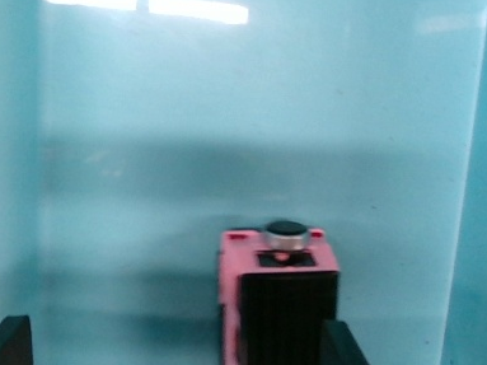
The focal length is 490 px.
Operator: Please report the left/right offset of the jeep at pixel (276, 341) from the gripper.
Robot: Right 1.5 in
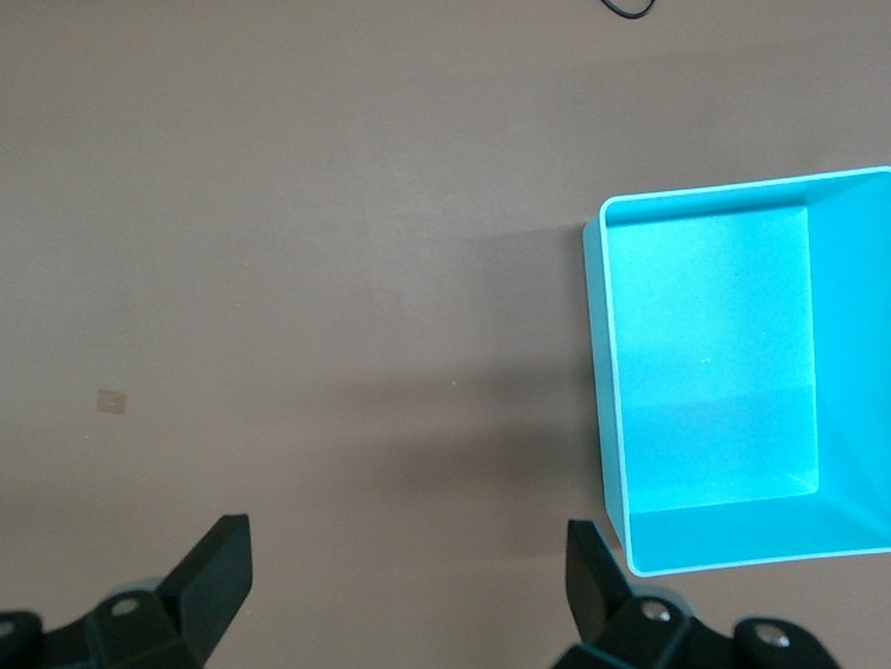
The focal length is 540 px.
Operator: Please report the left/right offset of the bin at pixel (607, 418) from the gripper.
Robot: Right 6.2 in
